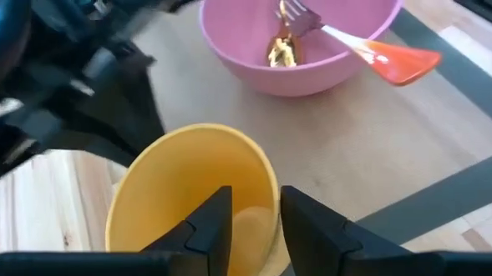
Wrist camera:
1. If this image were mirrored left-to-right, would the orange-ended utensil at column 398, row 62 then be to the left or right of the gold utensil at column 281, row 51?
left
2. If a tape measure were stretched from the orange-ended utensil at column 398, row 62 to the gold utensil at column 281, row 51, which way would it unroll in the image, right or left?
left
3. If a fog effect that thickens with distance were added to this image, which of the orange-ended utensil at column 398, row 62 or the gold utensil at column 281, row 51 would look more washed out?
the gold utensil
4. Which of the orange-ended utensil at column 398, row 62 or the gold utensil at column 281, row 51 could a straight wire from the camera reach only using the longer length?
the gold utensil
